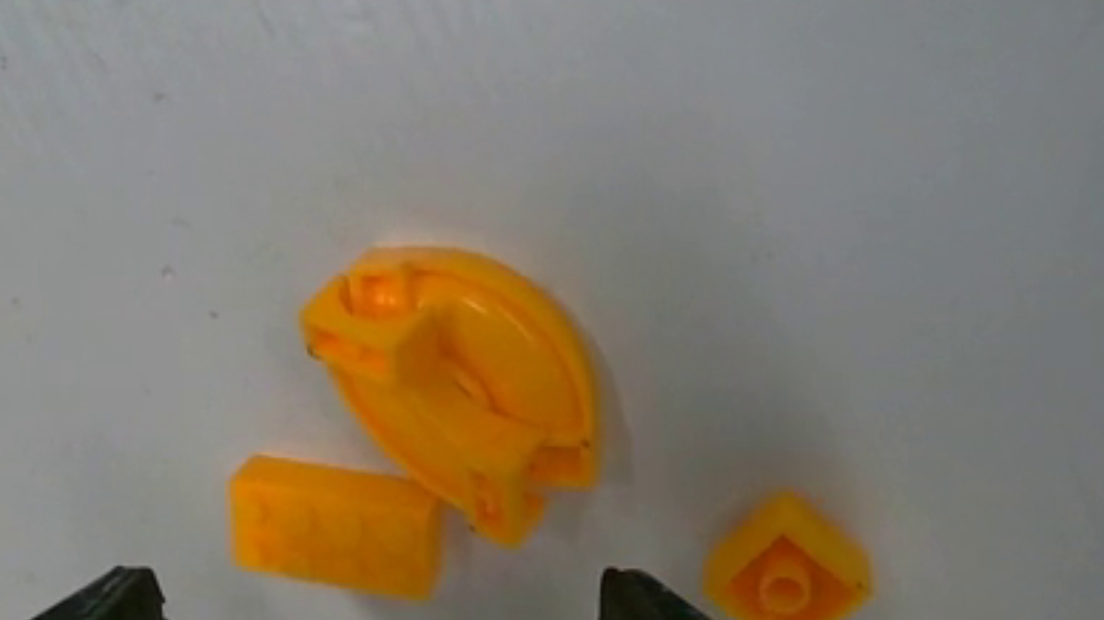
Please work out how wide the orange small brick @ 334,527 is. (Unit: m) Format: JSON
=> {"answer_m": 0.018}
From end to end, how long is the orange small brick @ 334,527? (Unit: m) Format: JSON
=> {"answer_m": 0.034}
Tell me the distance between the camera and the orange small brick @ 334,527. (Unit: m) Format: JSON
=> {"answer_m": 0.167}
